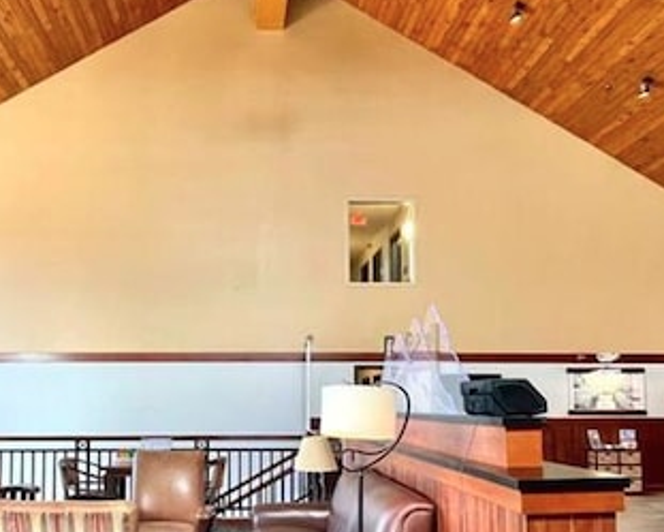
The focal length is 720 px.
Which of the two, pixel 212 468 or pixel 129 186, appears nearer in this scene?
pixel 212 468

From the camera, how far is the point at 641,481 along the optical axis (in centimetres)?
964

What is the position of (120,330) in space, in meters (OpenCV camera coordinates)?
(-2.63, 0.80, 8.70)

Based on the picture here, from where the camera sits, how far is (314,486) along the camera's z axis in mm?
7033

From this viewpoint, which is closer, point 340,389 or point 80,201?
point 340,389

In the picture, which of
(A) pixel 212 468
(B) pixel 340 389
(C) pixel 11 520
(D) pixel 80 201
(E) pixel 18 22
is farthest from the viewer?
(D) pixel 80 201

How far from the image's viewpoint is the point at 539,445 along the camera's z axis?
2642 mm

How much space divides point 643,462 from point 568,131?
442 cm

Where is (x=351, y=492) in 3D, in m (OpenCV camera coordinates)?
(0.11, 1.30, 4.02)

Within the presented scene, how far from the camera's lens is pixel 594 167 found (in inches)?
393

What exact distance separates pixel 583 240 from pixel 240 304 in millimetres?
4537

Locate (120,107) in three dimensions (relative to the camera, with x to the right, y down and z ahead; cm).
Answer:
(-269, -196, 918)

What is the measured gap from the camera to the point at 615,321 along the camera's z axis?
976 cm

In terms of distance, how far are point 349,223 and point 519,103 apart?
8.89 feet

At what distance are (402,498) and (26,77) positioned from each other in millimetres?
7455

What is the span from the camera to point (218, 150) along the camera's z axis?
30.5 feet

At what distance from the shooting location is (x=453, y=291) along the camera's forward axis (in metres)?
9.46

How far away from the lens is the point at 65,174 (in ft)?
29.3

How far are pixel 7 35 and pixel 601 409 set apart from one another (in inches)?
331

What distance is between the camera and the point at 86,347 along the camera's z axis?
8.58m

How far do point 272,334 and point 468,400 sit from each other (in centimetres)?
608

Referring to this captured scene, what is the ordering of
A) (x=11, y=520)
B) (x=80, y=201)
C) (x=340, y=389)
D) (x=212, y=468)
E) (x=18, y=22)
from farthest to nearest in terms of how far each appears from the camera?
(x=80, y=201), (x=18, y=22), (x=212, y=468), (x=340, y=389), (x=11, y=520)

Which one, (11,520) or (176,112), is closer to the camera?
(11,520)
